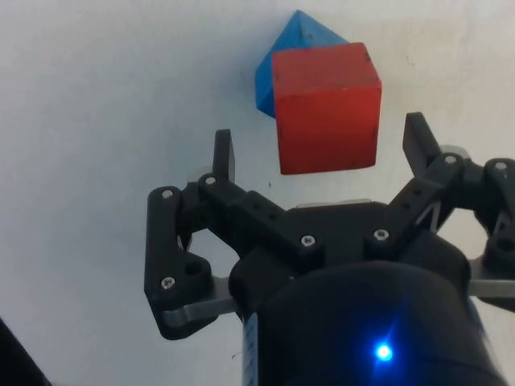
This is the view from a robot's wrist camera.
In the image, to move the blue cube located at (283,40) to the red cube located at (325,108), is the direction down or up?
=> down
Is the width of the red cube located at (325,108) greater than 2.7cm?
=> yes
